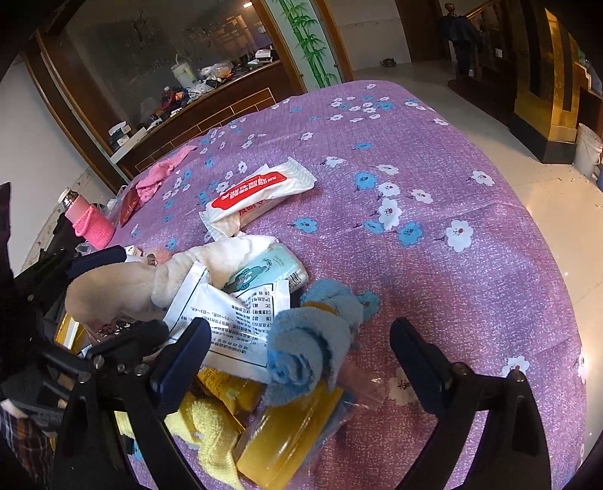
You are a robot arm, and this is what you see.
- In this photo, does point [264, 106] lie less than 60 cm from the point the shot was taken from? Return a boolean.
- False
- Depth-wise, point [344, 201] or point [159, 214]: which comes first?
- Measured from the camera, the closer of point [344, 201] and point [159, 214] is point [344, 201].
- How far is point [159, 214] away from point [210, 354]?
- The 3D distance between point [159, 214] and point [210, 354] comes to 35.4 cm.
- From the camera's point of view, which is nearer: point [442, 245] or point [210, 354]?
- Of point [210, 354] and point [442, 245], the one nearer the lens is point [210, 354].
- What distance is point [412, 144] from the camera at?
- Point [412, 144] appears at a camera distance of 22.7 cm.
- Could you tell me how far apart point [442, 245] and point [344, 201] really are?
- The direct distance between point [442, 245] and point [344, 201] works out to 10.0 cm.
- I'm wondering how far point [493, 302] is from point [412, 144].
- The actual distance between point [412, 144] and point [493, 302] is close to 19.8 cm.
- How far into the scene is point [493, 302], counting from the camera?
- Point [493, 302] has a depth from the camera of 11.0 cm.
